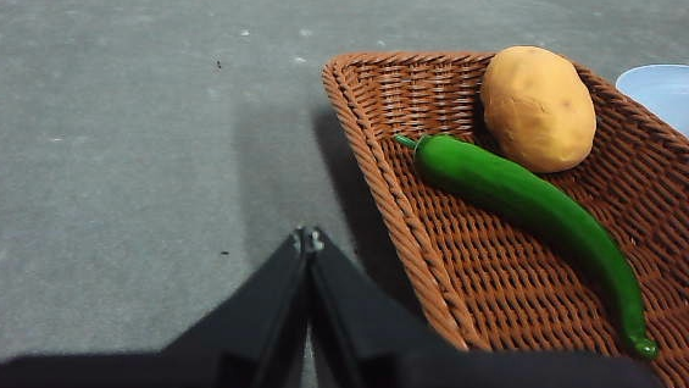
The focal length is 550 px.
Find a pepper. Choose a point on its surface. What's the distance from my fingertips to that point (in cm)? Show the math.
Where the fingertips would meet: at (307, 245), depth: about 13.3 cm
Pepper: at (457, 166), depth: about 32.6 cm
Forward = object depth - fingertip depth = 32.6 - 13.3 = 19.3 cm
Right of the fingertips: about 8.8 cm
Down from the fingertips: about -0.8 cm
Distance = sqrt(forward^2 + right^2 + down^2) = sqrt(19.3^2 + 8.8^2 + (-0.8)^2) = 21.2 cm
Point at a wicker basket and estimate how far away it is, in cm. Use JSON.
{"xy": [492, 291], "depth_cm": 27.4}
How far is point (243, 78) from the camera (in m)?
0.486
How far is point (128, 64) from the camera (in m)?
0.494
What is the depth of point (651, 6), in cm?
76.4
